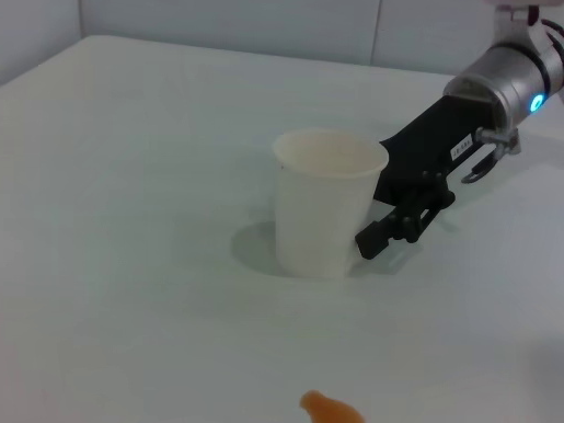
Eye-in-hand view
- grip width for the paper cup seen at (323, 218): 5.9 centimeters
- real length of the paper cup seen at (323, 218): 9.8 centimeters
